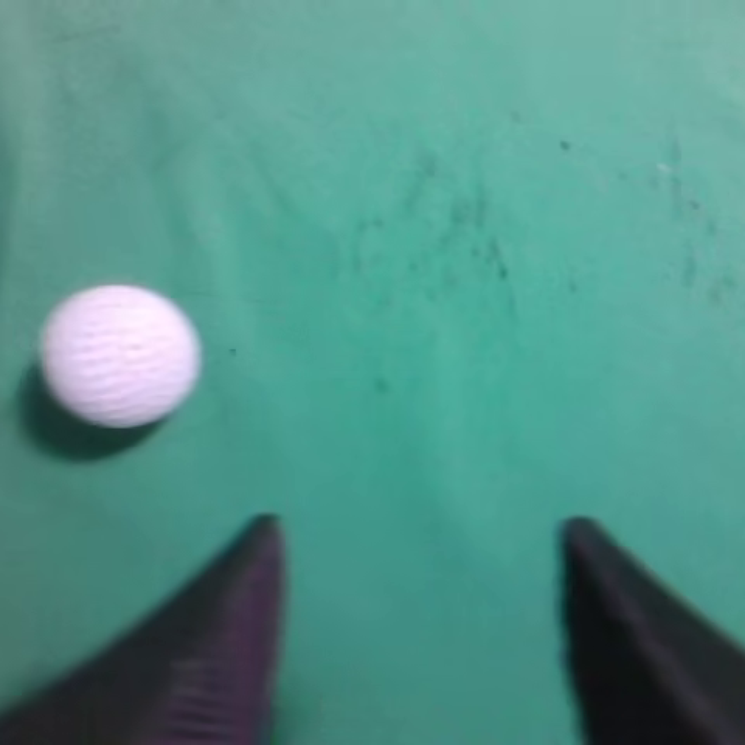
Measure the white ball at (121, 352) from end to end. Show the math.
True size ≈ 3.9 cm
Opposite edges: (121, 286), (121, 427)
Size in pixels = 427 - 286 = 141 px
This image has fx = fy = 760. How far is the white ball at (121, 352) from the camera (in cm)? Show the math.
Depth = focal length × true size / size in pixels = 760 × 3.9 / 141 = 21.0 cm
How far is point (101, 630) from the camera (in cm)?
23.8
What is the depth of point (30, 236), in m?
0.246
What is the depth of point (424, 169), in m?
0.244
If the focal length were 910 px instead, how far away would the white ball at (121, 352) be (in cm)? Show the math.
Depth = focal length × true size / size in pixels = 910 × 3.9 / 141 = 25.2 cm
